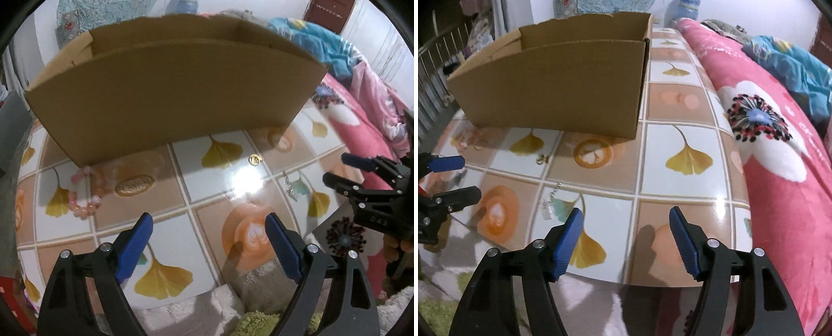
Say whether the point at (x=546, y=129) is located less than 0.1 m from the camera that shot this.
a: No b: Yes
a
Estimate, in the real 3D scene, the distance from the point at (x=647, y=154) to the point at (x=545, y=129).
a: 0.63 m b: 0.29 m c: 0.06 m d: 0.13 m
d
Camera distance of the point at (x=598, y=231)?
a: 0.30 m b: 0.14 m
b
Which lies at the greater depth: the point at (x=657, y=161) or the point at (x=664, y=304)?
a: the point at (x=664, y=304) b: the point at (x=657, y=161)
b
how much further is the point at (x=545, y=129) than the point at (x=601, y=234) from the cam
No need to be exact.
0.06 m
